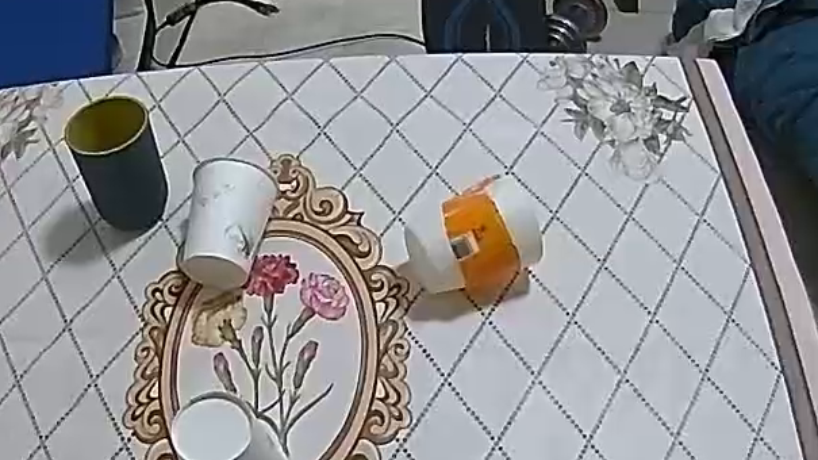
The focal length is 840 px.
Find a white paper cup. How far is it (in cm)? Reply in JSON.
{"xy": [226, 221], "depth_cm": 64.6}
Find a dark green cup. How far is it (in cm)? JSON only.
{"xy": [118, 160], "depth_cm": 64.0}
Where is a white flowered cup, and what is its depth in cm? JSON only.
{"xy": [230, 457], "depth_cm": 50.0}
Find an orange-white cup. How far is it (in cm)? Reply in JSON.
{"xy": [473, 238], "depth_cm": 61.5}
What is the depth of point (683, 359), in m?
0.622
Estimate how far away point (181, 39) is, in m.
1.369
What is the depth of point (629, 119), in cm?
77.2
